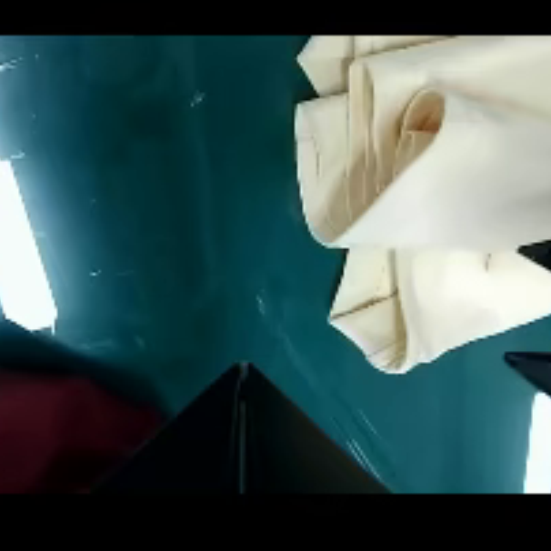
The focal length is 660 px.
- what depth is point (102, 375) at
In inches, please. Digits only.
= 13
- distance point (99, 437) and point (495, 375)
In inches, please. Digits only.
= 9
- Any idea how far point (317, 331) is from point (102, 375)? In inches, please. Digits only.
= 5
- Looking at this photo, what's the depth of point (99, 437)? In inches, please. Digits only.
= 13
